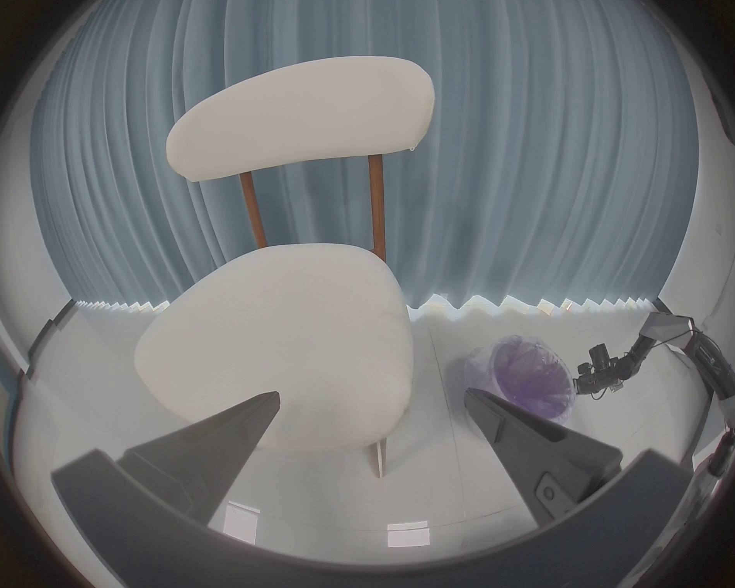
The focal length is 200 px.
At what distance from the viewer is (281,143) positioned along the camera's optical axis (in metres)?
0.275

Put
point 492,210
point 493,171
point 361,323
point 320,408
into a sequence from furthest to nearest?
point 492,210
point 493,171
point 361,323
point 320,408

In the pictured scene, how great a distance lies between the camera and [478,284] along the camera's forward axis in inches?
33.79

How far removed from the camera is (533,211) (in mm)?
569

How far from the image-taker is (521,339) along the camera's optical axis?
1.398ft

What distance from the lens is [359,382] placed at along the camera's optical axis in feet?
0.557

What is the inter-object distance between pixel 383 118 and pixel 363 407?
354 millimetres

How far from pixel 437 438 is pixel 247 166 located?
78.6 centimetres

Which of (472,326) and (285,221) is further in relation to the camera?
(472,326)

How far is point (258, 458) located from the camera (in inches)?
16.28

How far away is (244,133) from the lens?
247 millimetres

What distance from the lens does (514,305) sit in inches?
34.84

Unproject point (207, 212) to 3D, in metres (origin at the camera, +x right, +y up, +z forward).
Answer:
(-0.554, 0.284, 0.551)

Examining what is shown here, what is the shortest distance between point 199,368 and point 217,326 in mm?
63

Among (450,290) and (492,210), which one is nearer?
(492,210)

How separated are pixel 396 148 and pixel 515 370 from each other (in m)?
0.587

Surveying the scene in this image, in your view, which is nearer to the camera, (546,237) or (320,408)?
(320,408)

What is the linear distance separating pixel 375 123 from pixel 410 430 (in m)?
0.691

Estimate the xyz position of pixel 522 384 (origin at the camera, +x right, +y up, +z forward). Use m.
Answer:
(0.434, -0.255, 0.445)

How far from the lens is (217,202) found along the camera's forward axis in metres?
0.547

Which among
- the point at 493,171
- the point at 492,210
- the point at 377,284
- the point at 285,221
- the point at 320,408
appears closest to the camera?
the point at 320,408

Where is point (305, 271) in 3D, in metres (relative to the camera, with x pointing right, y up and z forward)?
(-0.101, 0.036, 0.319)

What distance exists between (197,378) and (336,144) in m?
0.380
